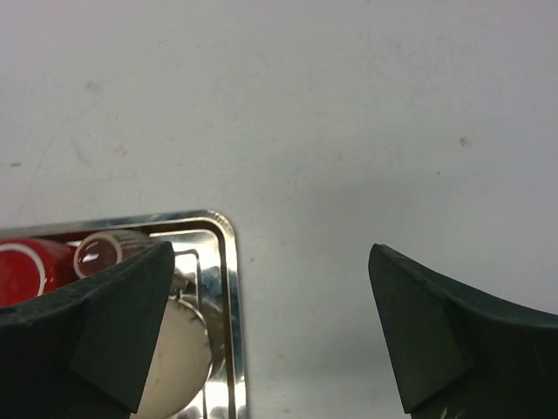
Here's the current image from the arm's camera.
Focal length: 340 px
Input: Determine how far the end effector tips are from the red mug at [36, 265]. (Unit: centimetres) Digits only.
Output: 24.0
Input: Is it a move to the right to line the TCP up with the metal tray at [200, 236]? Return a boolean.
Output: False
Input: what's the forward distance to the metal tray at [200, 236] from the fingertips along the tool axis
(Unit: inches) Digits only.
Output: 5.3
